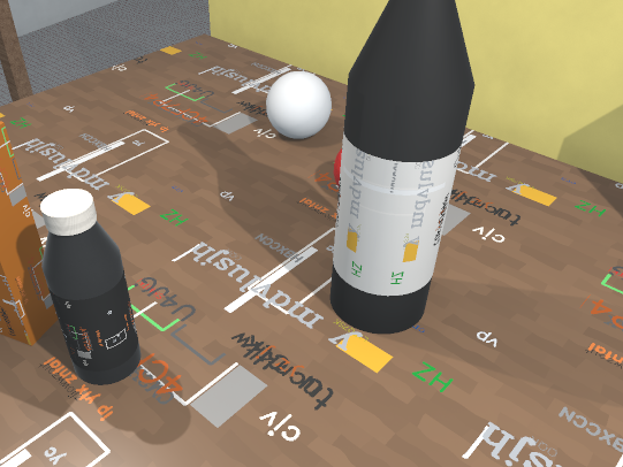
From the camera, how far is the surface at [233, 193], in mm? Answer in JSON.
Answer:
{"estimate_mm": 611}
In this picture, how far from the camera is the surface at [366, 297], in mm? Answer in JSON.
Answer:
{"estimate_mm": 447}
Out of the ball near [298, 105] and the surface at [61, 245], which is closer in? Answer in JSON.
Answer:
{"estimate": "surface at [61, 245]"}
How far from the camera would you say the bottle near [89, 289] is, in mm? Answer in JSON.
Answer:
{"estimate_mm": 363}
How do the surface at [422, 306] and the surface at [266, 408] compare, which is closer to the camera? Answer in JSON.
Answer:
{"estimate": "surface at [266, 408]"}
